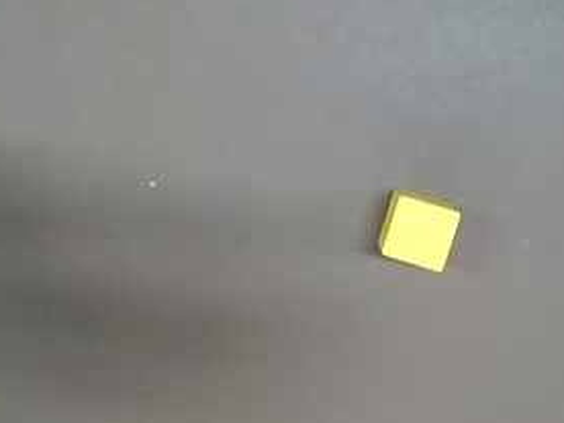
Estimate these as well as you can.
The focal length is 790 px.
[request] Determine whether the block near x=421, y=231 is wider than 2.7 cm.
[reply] yes
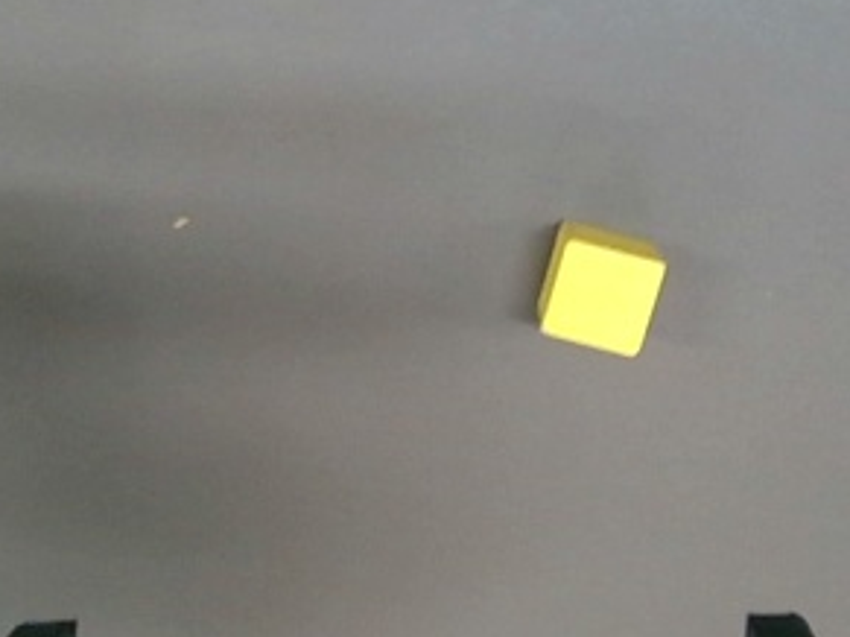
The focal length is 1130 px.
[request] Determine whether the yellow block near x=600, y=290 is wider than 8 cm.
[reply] no
